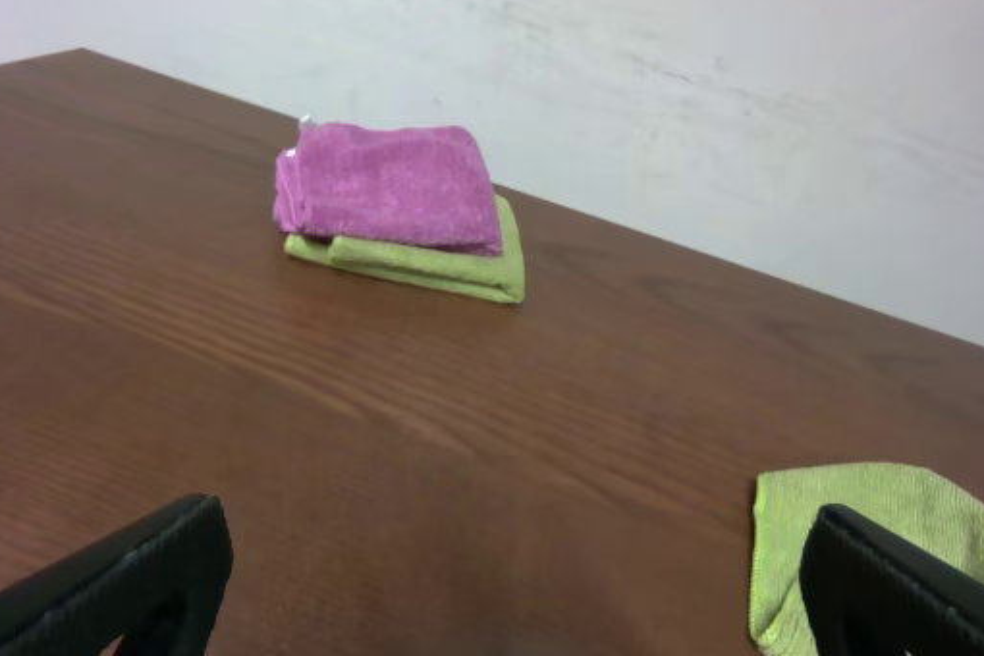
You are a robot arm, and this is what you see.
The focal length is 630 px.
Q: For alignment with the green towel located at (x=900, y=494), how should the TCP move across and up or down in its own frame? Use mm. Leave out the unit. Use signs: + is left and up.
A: [-227, -184]
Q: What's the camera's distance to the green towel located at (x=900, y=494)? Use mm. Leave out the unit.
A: 362
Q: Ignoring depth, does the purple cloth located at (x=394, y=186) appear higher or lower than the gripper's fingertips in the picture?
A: higher
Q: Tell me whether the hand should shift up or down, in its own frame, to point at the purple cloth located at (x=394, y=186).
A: down
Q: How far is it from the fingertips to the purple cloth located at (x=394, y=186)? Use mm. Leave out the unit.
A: 379
